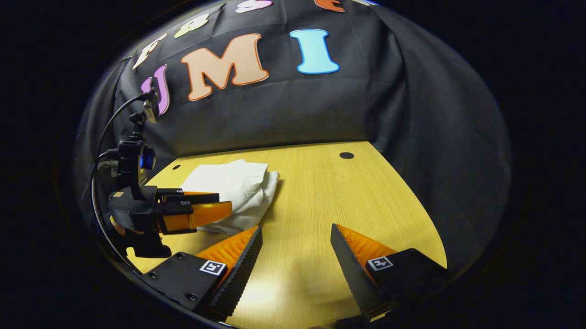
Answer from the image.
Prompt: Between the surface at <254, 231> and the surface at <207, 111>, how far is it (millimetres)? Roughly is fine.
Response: 660 mm

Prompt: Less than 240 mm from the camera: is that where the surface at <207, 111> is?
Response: no

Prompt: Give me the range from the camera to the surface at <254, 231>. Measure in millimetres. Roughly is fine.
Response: 132 mm

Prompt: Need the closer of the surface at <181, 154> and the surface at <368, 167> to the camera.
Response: the surface at <368, 167>

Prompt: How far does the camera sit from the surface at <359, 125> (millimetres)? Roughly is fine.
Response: 549 mm

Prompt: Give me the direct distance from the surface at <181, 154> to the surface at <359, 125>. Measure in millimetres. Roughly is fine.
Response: 987 mm

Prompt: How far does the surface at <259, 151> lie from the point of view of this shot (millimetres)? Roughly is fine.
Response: 651 mm

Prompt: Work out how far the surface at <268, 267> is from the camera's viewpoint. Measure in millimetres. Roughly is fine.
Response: 203 mm

